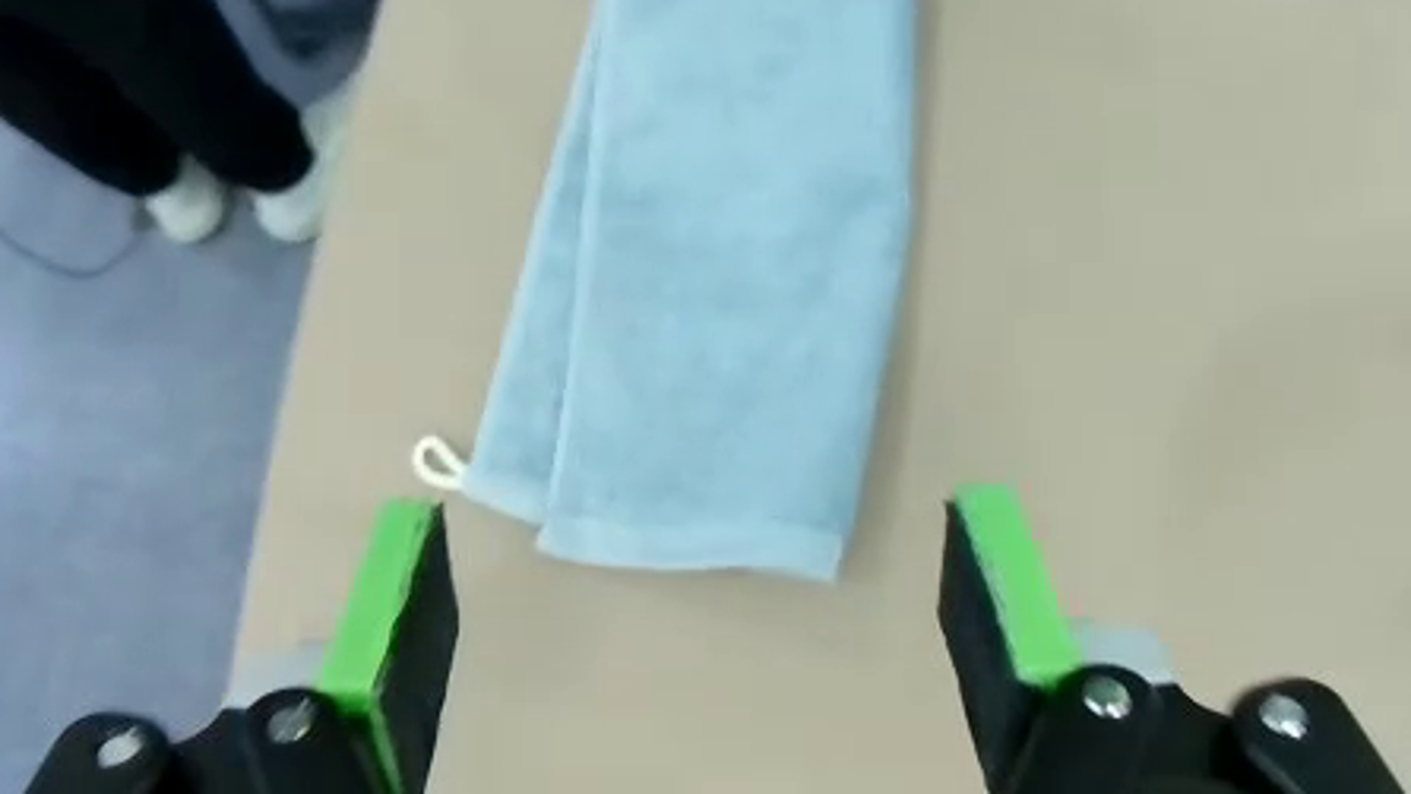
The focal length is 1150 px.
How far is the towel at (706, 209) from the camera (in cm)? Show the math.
Physical size ≈ 18.0 cm
Endpoints: (550, 177), (906, 252)
Size in the image = √((906 - 550)² + (252 - 177)²) = 364 px
Distance from the camera = focal length · physical size / size in the image = 1150 · 18.0 / 364 = 56.9 cm
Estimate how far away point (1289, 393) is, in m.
0.474
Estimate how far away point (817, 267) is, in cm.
53.3
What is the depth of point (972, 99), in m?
0.550
